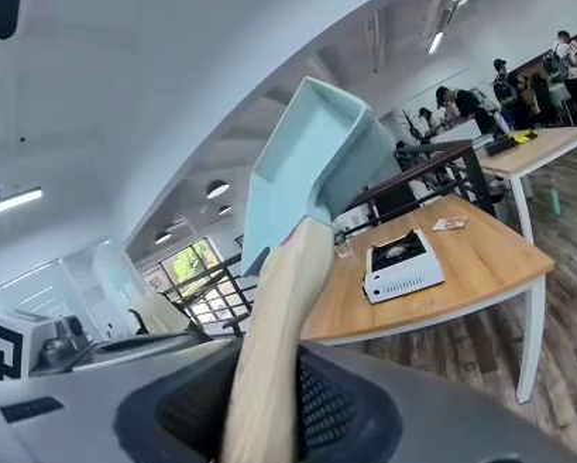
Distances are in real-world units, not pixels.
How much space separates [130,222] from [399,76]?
23.747 ft

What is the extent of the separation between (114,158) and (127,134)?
0.560 metres

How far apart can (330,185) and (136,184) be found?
327.0 centimetres

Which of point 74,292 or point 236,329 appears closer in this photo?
point 236,329

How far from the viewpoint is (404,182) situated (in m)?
1.406

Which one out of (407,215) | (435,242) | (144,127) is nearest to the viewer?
(435,242)

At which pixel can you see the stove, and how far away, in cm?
(402, 264), 70.9 cm

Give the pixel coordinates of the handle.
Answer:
[275,285]

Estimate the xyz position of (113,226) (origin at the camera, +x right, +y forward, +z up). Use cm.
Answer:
(-308.3, 306.7, 8.7)

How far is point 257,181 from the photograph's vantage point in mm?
275

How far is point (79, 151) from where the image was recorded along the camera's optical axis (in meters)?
2.196

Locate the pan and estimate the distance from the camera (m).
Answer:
(309, 168), 0.224 m

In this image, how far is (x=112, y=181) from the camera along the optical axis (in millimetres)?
2738

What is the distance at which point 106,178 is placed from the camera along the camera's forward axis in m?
2.760

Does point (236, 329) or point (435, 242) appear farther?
point (236, 329)

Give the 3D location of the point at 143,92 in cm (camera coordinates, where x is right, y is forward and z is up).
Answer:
(-168.6, 192.1, 166.6)

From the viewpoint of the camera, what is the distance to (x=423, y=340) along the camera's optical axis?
1226 mm

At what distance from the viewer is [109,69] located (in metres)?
1.614

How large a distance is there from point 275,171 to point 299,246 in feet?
0.617

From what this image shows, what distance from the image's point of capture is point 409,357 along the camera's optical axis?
1.175 m
